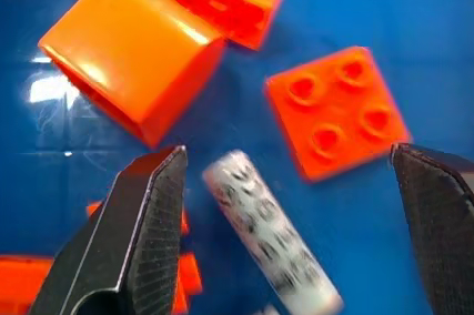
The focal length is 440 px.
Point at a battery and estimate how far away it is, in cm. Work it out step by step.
Location: (305, 291)
Edges: (252, 254), (293, 226)
Span in pixels = sqrt((293 - 252)^2 + (254 - 226)^2) = 50 px
Real span ≈ 1.3 cm
Distance = focal length * real span / span in pixels = 440 * 1.3 / 50 = 11.4 cm
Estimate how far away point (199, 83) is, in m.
0.125
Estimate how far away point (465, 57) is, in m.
0.142
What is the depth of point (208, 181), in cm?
12.5
